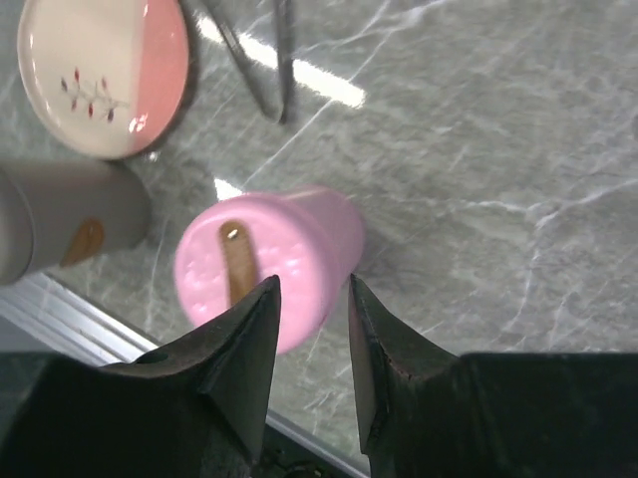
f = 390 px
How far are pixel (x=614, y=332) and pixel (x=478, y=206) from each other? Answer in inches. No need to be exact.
7 in
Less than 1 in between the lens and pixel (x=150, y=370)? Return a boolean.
false
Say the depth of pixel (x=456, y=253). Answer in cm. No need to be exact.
37 cm
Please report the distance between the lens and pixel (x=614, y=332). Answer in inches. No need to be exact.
14 in
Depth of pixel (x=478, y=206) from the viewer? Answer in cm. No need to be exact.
36 cm
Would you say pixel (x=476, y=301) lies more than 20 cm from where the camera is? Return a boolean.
true
